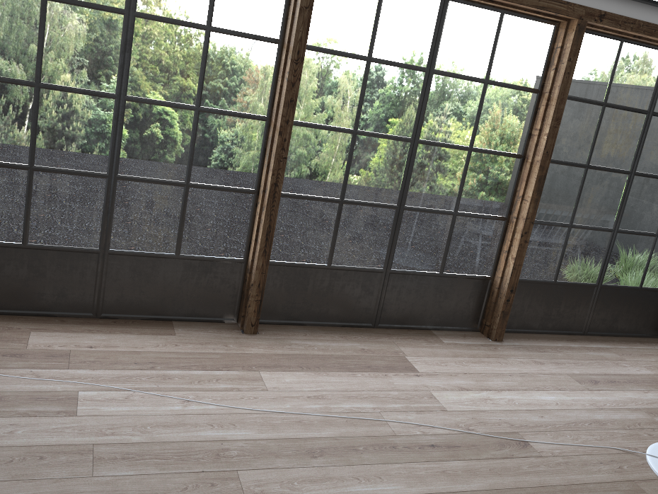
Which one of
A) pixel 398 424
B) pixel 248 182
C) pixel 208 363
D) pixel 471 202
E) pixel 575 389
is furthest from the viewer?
pixel 471 202

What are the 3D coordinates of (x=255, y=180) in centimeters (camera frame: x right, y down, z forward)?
(-43, -39, 363)

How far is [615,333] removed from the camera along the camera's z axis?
499 centimetres

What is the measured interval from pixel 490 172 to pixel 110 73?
2.45 m

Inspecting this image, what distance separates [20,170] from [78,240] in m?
0.48

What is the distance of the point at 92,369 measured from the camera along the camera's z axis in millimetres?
3046

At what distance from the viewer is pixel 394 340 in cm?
410

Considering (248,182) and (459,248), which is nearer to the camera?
(248,182)

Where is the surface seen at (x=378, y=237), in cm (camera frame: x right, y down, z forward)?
(32, -6, 403)

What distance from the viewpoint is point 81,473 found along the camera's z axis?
2.34 m

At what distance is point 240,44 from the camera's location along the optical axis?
11.0 ft

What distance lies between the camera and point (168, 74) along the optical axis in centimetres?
328

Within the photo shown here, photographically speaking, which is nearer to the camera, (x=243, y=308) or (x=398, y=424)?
(x=398, y=424)

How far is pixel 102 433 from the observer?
2585 millimetres

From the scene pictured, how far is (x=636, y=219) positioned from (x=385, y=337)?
7.02 ft

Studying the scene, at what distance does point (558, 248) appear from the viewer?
4.54m

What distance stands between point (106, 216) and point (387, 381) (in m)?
1.80

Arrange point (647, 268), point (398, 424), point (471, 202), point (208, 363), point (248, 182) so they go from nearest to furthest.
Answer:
point (398, 424) → point (208, 363) → point (248, 182) → point (471, 202) → point (647, 268)

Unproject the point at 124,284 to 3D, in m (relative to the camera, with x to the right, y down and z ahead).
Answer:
(-1.17, 0.21, 3.57)

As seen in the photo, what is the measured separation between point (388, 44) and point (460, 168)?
3.10ft

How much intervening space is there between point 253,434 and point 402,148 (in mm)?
1972

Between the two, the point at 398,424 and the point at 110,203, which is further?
the point at 110,203

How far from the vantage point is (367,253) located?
13.2 feet
